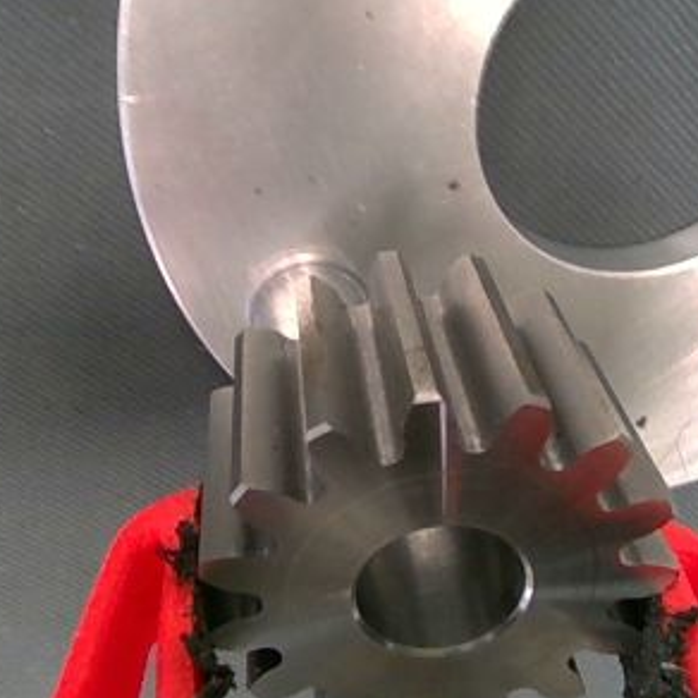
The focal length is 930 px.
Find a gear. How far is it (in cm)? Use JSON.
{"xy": [438, 500], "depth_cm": 7.6}
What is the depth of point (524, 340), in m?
0.09
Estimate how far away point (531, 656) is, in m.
0.09
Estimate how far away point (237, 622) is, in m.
0.08
